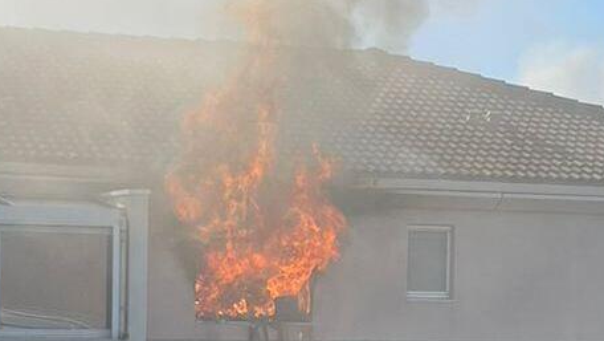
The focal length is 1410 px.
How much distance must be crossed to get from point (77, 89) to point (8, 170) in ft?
12.6

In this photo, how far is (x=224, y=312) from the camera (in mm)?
20116

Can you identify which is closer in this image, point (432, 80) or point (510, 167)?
point (510, 167)

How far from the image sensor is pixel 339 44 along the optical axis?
67.5ft

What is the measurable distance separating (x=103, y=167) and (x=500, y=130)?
751 cm

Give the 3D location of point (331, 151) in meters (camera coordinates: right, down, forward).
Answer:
(0.45, -0.28, 21.43)

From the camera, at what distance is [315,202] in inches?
792

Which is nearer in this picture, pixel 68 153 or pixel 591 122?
pixel 68 153

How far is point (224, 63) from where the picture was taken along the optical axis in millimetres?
23582

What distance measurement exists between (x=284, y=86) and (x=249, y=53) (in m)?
1.27

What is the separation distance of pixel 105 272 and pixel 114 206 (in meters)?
0.94

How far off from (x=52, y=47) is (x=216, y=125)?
247 inches

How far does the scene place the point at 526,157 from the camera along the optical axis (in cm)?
2279

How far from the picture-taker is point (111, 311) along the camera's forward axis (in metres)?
18.1

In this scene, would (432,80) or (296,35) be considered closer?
(296,35)

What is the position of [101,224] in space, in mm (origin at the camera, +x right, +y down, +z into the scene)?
(-2565, 694, 18044)

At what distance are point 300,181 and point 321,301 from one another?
205 cm

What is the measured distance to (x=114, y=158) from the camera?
19.8m

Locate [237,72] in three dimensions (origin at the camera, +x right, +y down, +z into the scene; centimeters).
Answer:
(-96, -147, 2117)

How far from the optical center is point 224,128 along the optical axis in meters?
19.9

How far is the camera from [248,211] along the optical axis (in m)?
19.5
